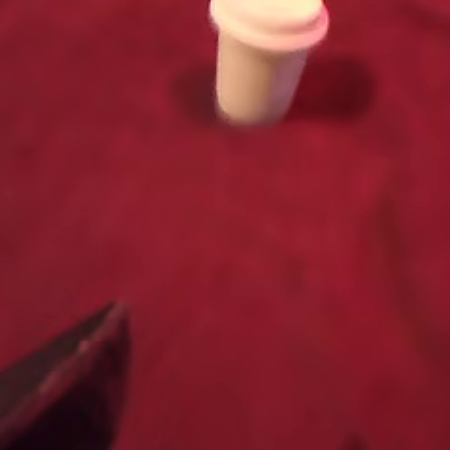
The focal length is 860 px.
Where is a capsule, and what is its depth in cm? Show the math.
Pixel: (263, 45)
Opposite edges: (217, 48), (313, 48)
Apparent size = 313 - 217 = 96 px
True size ≈ 2.9 cm
Distance = focal length · true size / apparent size = 860 · 2.9 / 96 = 26.0 cm
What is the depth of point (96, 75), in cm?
27.8
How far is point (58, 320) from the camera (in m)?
0.206
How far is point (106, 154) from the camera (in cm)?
25.1
